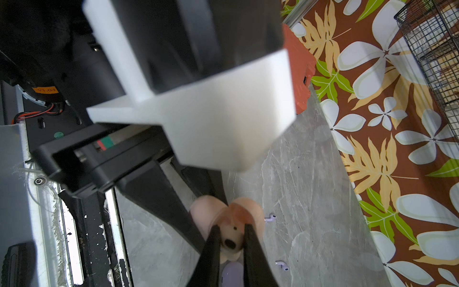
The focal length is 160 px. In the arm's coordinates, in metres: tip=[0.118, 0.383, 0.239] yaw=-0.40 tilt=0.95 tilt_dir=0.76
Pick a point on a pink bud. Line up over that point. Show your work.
Pink bud: at (230, 242)
Where the gripper would land: (229, 234)
Gap right in the image ~ -0.001 m
Gap up in the image ~ -0.003 m
Image right, in the arm's axes = (cos(yaw), sin(yaw)) = (cos(-0.40), sin(-0.40)) = (0.921, -0.389)
Image up, in the arm's axes = (-sin(yaw), cos(yaw)) = (0.389, 0.921)
Move = gap right * image right + gap up * image up = -0.001 * (0.921, -0.389) + (-0.003) * (0.389, 0.921) = (-0.002, -0.002) m
New position = tip + move = (0.118, 0.383) + (-0.002, -0.002) = (0.116, 0.381) m
Length of the move = sqrt((-0.002)**2 + (-0.002)**2) = 0.003 m
Lined up before moving (within 0.02 m)? 0.003 < 0.02, so yes
